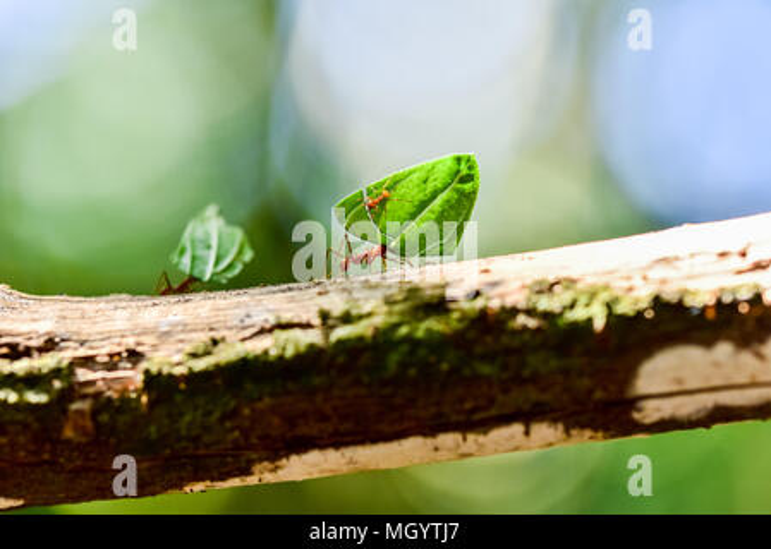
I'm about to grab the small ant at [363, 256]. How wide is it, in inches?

about 0.2 inches

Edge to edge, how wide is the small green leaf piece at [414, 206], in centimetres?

about 1.1 centimetres

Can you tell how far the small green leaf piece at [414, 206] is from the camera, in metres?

about 0.125 metres

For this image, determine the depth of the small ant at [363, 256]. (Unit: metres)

about 0.139 metres

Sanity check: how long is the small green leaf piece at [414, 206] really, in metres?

about 0.017 metres

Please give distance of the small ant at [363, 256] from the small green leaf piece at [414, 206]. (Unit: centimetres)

about 1.7 centimetres

